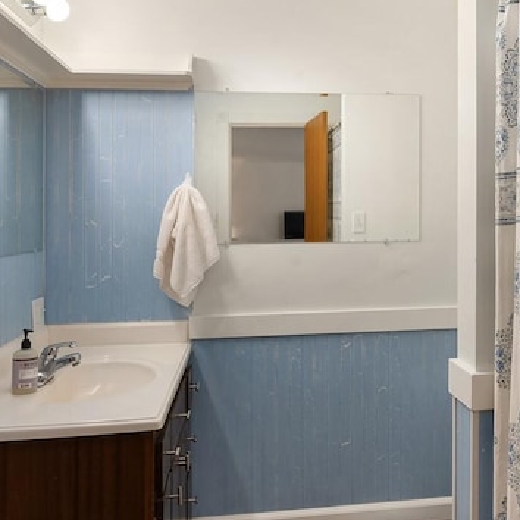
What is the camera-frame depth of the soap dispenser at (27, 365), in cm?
166.2
